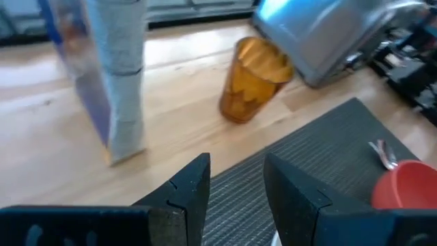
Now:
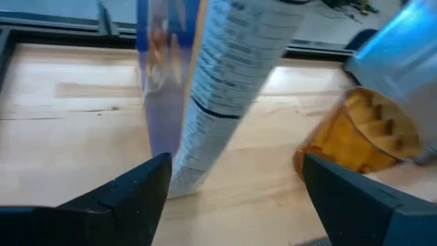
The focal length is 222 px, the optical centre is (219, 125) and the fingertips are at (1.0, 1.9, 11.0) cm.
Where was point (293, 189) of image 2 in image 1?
[223, 129]
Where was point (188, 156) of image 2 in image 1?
[117, 110]
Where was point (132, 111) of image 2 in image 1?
[66, 101]
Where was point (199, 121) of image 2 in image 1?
[112, 83]
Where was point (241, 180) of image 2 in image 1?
[179, 133]
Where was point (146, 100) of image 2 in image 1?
[76, 87]
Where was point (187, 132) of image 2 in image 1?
[109, 93]
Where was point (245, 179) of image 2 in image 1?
[182, 131]
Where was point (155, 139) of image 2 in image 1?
[93, 112]
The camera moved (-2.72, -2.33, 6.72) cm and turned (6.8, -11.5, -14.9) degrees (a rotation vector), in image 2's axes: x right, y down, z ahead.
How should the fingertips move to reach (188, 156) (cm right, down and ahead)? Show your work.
Same point in image 1: (117, 110)
Lens distortion: small
With the camera's turn undone = (117, 110) rotated by (-6.8, 11.5, 14.9) degrees = (170, 118)
Parallax in y = 118 - 156 = -38 px
Pixels from centre = 118 - 125 = -7 px
Depth = (focal length * move down - pixels from centre * move ahead) / parallax = (222 * (-2.33) - (-7) * 6.72) / (-38) = (-517.26 - (-47.04)) / (-38) = -470.22 / (-38) = 12.4 cm
Right of the camera = (x - centre x) * depth / focal length = (188 - 219) * 12.4 / 222 = -1.7 cm
Down from the camera = (y - centre y) * depth / focal length = (156 - 125) * 12.4 / 222 = 1.7 cm
Offset = (right, down, depth) - fingertips = (-1.7, 1.7, 12.4) - (1.0, 1.9, 11.0) = (-2.7, -0.2, 1.4) cm
Between the fingers? maybe
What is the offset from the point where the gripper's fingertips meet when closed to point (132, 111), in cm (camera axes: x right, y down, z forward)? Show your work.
Same point in image 1: (66, 101)
Lens distortion: small, but the shift is too small to rely on once the turn is undone
Depth by eye ~ 28.3 cm
Right of the camera = (x - centre x) * depth / focal length = (132 - 219) * 28.3 / 222 = -11.1 cm
Down from the camera = (y - centre y) * depth / focal length = (111 - 125) * 28.3 / 222 = -1.8 cm
Offset = (right, down, depth) - fingertips = (-11.1, -1.8, 28.3) - (1.0, 1.9, 11.0) = (-12.1, -3.7, 17.3) cm
Between the fingers? no
